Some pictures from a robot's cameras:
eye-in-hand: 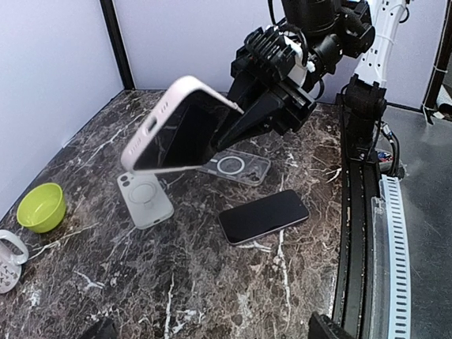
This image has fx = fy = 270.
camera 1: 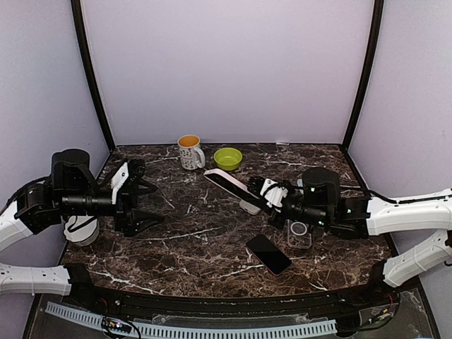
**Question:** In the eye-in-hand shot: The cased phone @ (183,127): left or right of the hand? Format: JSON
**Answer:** {"result": "left"}

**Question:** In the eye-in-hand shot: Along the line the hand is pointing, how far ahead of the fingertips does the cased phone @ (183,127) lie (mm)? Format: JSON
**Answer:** {"result_mm": 116}

